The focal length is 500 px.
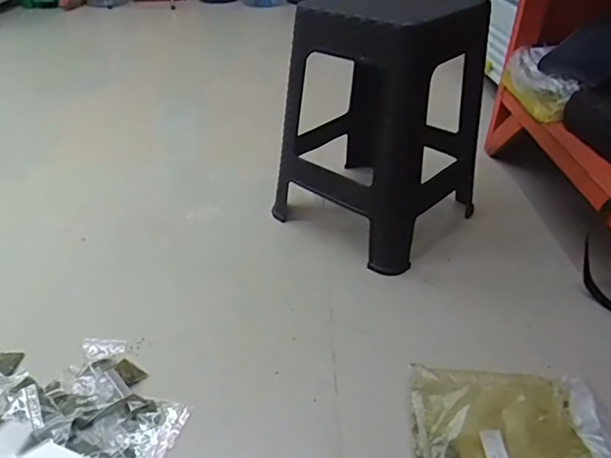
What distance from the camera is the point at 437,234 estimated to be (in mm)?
1012

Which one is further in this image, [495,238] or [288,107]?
[495,238]

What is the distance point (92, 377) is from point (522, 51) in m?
1.278

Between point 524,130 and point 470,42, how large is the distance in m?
0.350

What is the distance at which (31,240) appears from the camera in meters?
1.830

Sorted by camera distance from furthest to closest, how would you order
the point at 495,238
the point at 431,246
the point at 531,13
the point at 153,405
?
the point at 531,13, the point at 495,238, the point at 431,246, the point at 153,405

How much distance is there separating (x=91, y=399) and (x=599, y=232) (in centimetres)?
89.2

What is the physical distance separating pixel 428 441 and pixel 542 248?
60.0cm

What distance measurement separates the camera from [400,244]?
3.295 feet

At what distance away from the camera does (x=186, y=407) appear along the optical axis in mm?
763

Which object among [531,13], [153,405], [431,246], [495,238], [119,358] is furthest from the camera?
[531,13]

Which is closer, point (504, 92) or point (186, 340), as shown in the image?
point (186, 340)

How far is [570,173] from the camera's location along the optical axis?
104.4 centimetres

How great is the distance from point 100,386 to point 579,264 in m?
0.927

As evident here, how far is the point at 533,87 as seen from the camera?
1.246 meters

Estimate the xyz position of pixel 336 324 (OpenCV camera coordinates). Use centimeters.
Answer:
(5.5, 17.1, 88.7)

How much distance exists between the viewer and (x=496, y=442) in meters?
0.692

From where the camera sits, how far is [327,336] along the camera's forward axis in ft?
2.835

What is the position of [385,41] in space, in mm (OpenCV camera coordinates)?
(137, -324, 872)

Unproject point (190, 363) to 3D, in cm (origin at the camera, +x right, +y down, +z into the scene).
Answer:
(-19.3, 22.5, 81.8)

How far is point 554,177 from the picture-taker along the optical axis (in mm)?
1169

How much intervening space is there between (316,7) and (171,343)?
0.657 metres

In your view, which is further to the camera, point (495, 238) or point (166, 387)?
point (495, 238)
